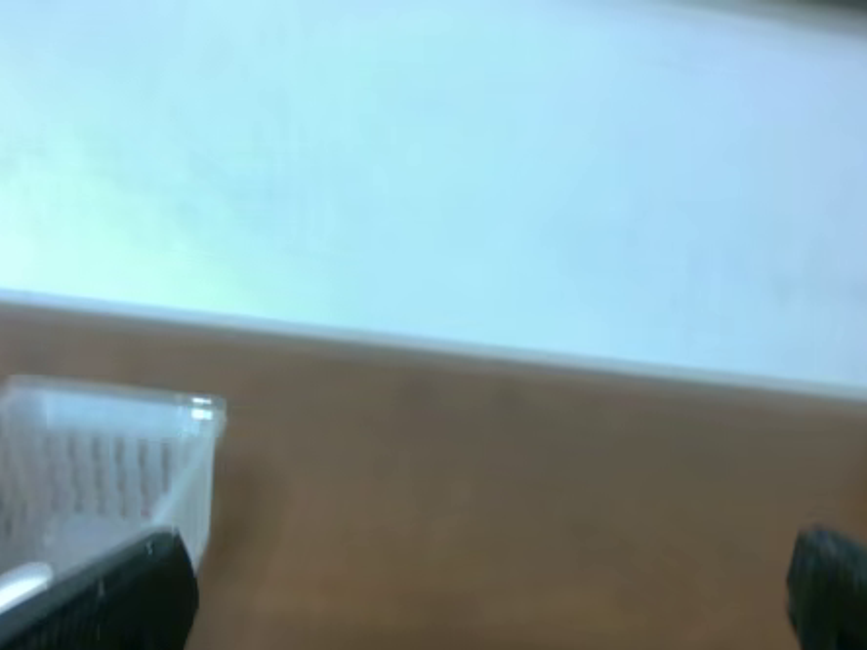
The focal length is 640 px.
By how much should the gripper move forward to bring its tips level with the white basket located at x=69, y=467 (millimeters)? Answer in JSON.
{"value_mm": 233}
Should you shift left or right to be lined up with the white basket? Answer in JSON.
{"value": "left"}
